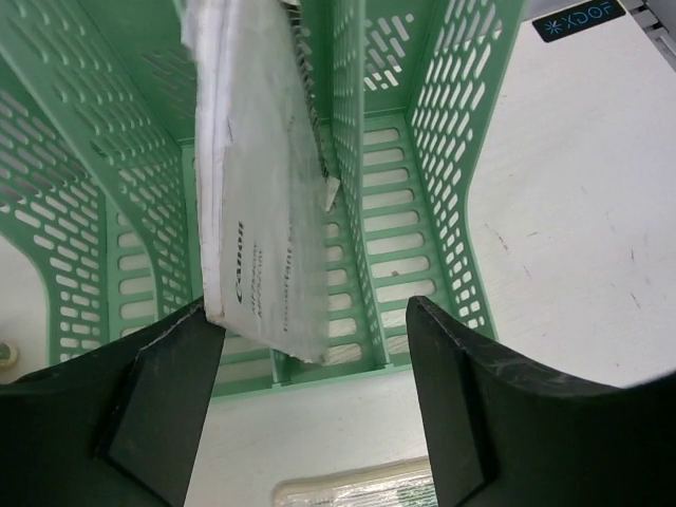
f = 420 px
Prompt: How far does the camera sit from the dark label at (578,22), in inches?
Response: around 18.7 in

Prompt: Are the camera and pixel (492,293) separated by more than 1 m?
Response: no

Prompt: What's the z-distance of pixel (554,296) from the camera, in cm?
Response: around 39.0 cm

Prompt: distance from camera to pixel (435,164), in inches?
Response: around 14.1 in

